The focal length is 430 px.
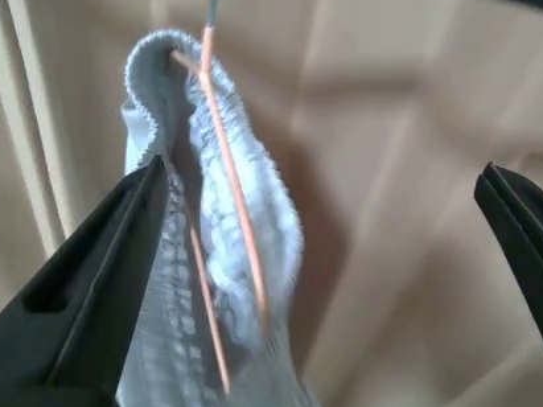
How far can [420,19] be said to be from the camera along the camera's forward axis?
0.966 ft

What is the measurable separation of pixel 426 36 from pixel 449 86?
0.043m

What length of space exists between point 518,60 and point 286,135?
191 mm

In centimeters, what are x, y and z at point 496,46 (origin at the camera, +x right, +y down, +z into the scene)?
(15.9, -11.1, 29.1)

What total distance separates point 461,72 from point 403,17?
60 mm

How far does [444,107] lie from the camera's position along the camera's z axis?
33.0 cm

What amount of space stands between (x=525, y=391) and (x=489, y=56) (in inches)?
18.57

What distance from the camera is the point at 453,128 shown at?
1.109ft

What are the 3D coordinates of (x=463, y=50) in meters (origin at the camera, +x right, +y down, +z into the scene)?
(0.138, -0.110, 0.299)

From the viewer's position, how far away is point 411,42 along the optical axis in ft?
1.002

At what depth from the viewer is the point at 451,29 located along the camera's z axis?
29.4 centimetres

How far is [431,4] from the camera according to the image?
28.8cm

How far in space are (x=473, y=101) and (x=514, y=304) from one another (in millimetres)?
255

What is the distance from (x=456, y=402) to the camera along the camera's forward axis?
1.998ft

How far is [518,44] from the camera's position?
0.936 ft

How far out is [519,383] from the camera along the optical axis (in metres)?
0.543

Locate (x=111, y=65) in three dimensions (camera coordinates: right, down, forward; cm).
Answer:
(-13.7, -11.9, 37.3)
